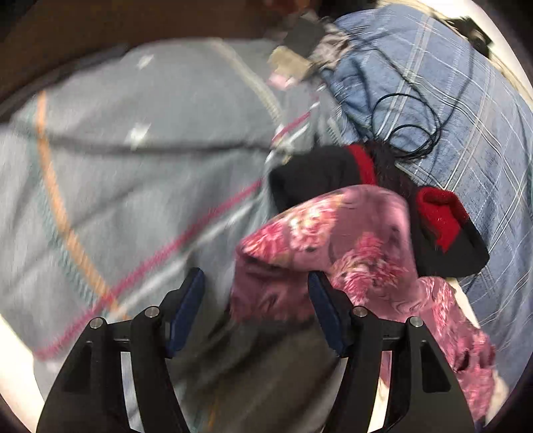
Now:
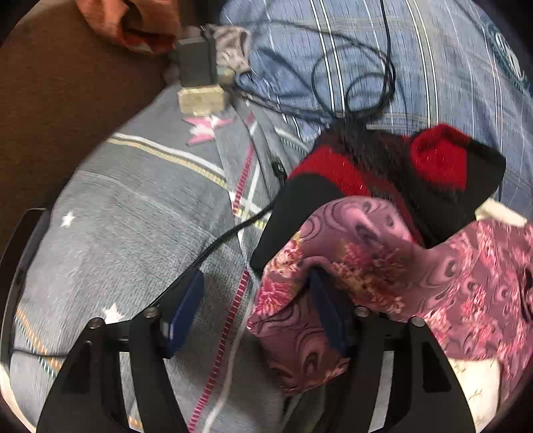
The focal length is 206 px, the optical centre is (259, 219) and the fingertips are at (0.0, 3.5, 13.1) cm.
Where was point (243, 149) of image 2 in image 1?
[301, 111]
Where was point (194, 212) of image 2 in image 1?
[247, 118]
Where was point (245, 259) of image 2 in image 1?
[265, 170]
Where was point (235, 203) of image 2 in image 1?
[278, 134]
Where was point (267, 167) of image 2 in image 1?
[311, 133]
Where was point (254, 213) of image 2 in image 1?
[287, 150]
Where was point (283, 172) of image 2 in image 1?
[318, 146]
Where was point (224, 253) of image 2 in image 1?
[253, 156]
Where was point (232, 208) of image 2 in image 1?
[275, 135]
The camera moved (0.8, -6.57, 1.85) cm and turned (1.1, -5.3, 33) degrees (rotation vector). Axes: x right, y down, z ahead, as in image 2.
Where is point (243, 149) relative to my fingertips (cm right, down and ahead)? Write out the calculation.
Same point in image 1: (301, 111)
Lens distortion: too large to triangulate
Depth ≈ 20.2 cm
Right of the camera ≈ -1.7 cm
Down from the camera ≈ -7.1 cm
Offset = (right, down, depth) − fingertips = (-1.7, -7.1, 20.2) − (0.0, 3.5, 13.1) = (-1.7, -10.6, 7.1) cm
Would the fingertips close on that exact spot? no
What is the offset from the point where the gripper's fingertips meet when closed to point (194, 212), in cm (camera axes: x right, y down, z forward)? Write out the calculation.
Same point in image 1: (247, 118)
Lens distortion: too large to triangulate
Depth ≈ 15.7 cm
Right of the camera ≈ -5.2 cm
Down from the camera ≈ -0.5 cm
Offset = (right, down, depth) − fingertips = (-5.2, -0.5, 15.7) − (0.0, 3.5, 13.1) = (-5.2, -4.0, 2.6) cm
Would the fingertips close on that exact spot? no
